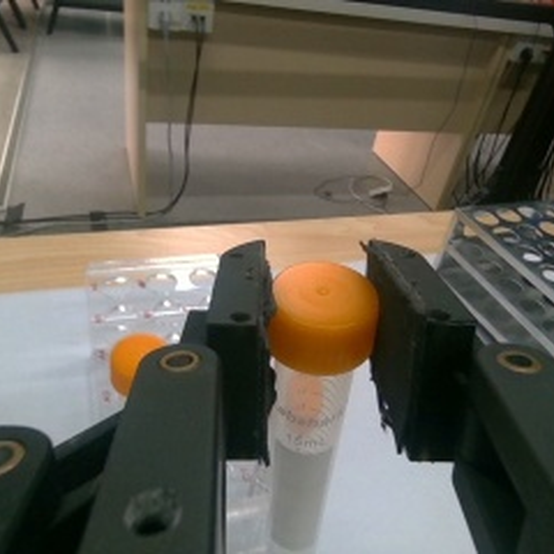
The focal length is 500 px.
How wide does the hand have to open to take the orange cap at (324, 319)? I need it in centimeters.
About 1.9 centimeters
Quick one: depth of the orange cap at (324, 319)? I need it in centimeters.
About 9.4 centimeters
